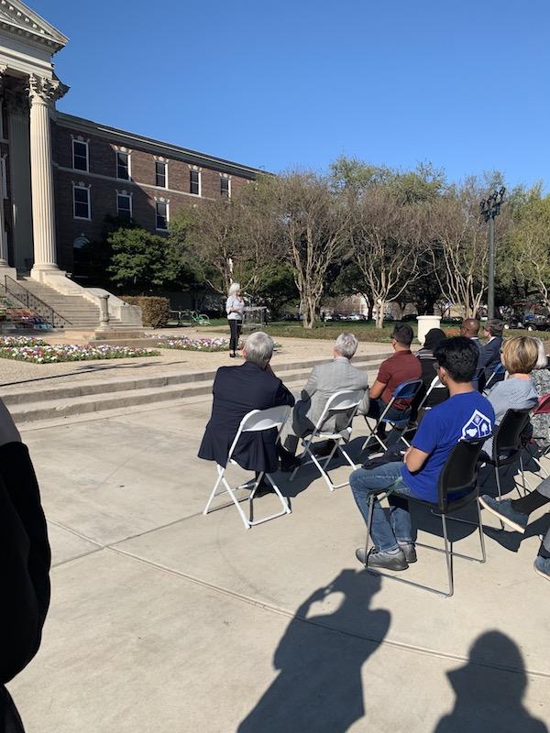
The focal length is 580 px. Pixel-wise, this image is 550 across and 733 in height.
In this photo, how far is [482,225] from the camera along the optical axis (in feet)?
102

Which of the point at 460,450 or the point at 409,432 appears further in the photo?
the point at 409,432

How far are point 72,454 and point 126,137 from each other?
42.5 m

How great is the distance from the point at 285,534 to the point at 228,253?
31.3m

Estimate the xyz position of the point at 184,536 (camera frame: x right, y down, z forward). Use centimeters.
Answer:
(-66, 125, 425)

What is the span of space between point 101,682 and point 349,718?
110 centimetres

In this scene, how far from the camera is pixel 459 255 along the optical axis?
111 ft

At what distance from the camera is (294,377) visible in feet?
42.6

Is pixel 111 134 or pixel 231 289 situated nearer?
pixel 231 289

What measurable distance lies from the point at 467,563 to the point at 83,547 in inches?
103

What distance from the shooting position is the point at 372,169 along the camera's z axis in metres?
39.5

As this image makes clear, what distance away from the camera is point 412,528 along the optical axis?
14.6ft

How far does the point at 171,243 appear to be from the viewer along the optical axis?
4147 centimetres

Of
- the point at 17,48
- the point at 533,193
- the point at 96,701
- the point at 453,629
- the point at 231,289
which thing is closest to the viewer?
the point at 96,701

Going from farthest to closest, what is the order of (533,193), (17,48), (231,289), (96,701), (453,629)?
(533,193)
(17,48)
(231,289)
(453,629)
(96,701)

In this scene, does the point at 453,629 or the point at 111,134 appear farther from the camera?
the point at 111,134

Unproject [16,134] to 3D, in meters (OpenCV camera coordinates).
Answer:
(-15.15, -13.64, 34.09)

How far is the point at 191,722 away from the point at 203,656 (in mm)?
431

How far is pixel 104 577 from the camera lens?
359 centimetres

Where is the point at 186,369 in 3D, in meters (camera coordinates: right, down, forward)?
(-1.87, 0.07, 12.28)

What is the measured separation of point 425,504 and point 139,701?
2.01 m

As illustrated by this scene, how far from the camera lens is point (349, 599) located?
11.0 feet

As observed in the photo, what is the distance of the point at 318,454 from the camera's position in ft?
21.3
